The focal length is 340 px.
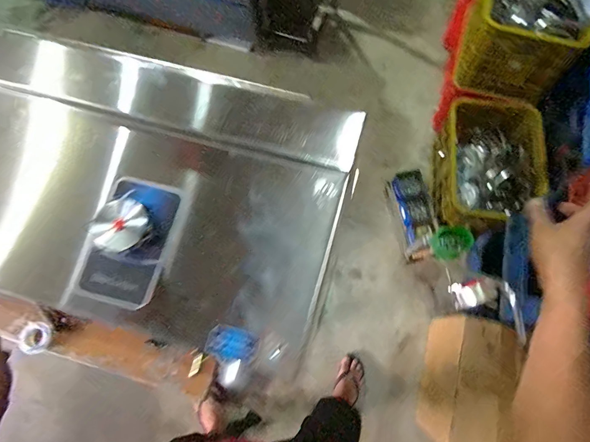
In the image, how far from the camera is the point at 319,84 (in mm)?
2151

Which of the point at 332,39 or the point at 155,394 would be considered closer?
the point at 155,394

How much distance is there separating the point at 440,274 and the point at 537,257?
1153mm

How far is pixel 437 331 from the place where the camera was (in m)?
1.28

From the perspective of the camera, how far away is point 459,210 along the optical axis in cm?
136.1

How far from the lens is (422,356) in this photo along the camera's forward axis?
1.30 m

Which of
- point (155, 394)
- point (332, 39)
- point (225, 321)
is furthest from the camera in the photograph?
point (332, 39)

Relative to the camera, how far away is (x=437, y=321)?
1.31 metres

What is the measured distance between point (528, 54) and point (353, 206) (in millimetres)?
956

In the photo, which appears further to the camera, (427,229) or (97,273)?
(427,229)

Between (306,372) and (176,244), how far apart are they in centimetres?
121.5

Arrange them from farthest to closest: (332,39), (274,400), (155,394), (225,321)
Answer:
(332,39)
(155,394)
(274,400)
(225,321)

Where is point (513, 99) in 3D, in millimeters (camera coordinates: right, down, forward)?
(915, -507, 1326)

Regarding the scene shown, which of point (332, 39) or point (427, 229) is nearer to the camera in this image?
point (427, 229)

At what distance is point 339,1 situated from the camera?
1896mm

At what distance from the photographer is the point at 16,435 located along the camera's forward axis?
1.53 m

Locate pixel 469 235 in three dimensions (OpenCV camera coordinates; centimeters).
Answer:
(63.3, 5.3, 116.1)

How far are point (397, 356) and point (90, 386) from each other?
1.40 m

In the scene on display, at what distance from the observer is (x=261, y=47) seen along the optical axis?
203.9 centimetres

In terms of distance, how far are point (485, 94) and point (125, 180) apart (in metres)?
1.52

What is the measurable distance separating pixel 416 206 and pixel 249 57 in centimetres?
137.9

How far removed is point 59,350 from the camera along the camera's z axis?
75.2cm

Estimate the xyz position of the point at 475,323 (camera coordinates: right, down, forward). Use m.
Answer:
(0.610, 0.346, 1.079)
